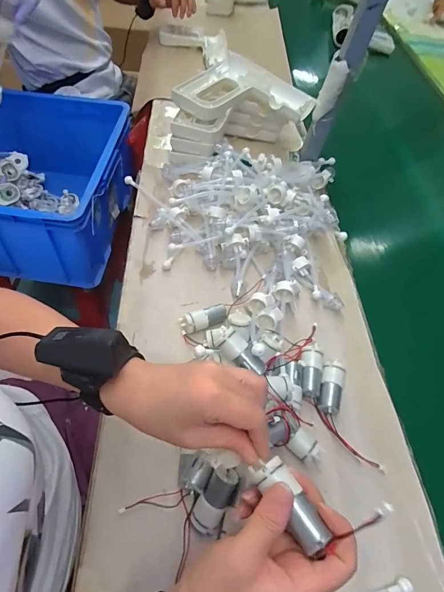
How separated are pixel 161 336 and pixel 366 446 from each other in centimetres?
27.0

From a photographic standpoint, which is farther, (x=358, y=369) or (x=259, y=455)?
(x=358, y=369)

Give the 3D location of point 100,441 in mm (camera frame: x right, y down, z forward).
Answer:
(-137, 158, 388)

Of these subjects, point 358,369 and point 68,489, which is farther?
point 358,369

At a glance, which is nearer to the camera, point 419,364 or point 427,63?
point 419,364

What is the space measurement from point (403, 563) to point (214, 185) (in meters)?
0.499

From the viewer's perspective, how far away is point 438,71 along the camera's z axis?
1164mm

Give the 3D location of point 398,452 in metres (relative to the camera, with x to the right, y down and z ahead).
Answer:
(0.189, 0.172, 0.440)

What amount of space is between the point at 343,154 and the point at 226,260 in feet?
4.806

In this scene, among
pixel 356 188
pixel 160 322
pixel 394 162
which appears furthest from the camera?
pixel 356 188

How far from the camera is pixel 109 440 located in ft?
1.280

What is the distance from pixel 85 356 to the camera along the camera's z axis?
25.1cm

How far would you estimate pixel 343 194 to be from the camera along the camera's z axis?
6.588 ft

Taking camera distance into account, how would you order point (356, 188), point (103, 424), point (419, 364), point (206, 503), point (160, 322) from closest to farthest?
point (206, 503)
point (103, 424)
point (160, 322)
point (419, 364)
point (356, 188)

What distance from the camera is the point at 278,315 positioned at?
1.544 feet

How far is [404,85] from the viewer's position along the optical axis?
4.587 feet

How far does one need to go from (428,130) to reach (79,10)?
1432 millimetres

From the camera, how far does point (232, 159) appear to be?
2.035ft

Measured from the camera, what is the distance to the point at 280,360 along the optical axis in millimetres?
434

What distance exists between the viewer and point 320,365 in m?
0.469

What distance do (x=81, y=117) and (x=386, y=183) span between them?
155.0 cm

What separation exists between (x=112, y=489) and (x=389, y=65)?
152.9 centimetres

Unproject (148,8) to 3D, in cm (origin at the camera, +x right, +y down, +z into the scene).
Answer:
(-21.5, -81.6, 96.7)
